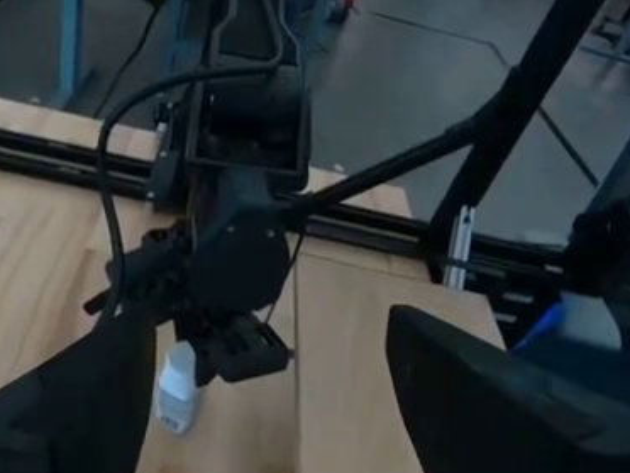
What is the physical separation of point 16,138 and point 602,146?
3809 mm

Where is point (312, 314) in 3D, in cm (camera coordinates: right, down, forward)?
(-0.4, 6.8, 48.5)

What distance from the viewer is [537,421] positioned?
6.9 centimetres

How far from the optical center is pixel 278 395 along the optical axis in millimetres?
589

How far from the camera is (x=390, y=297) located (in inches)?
21.08

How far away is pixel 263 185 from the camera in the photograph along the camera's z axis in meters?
0.339

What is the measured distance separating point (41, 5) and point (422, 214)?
2.806 meters

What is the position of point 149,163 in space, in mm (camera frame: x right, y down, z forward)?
(-252, -111, 809)

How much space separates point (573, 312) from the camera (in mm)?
912

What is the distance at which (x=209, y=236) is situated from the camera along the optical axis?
0.318 m

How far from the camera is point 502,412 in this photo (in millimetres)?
75

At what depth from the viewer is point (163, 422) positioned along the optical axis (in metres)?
0.516

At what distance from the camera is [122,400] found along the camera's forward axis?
7.8 centimetres

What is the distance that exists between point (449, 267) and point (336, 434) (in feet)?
1.437

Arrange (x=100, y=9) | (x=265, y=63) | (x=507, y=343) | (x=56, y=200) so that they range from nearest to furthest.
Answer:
(x=265, y=63) < (x=56, y=200) < (x=507, y=343) < (x=100, y=9)

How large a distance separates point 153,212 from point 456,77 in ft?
12.156

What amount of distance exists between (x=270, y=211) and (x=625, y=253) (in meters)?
0.718

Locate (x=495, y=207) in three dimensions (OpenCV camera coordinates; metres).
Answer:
(0.865, -0.141, 2.851)

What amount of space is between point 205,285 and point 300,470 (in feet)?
0.478

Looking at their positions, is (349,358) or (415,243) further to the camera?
(415,243)

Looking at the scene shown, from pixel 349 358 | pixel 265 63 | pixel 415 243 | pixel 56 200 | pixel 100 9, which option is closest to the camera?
pixel 265 63

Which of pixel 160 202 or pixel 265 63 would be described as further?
pixel 160 202
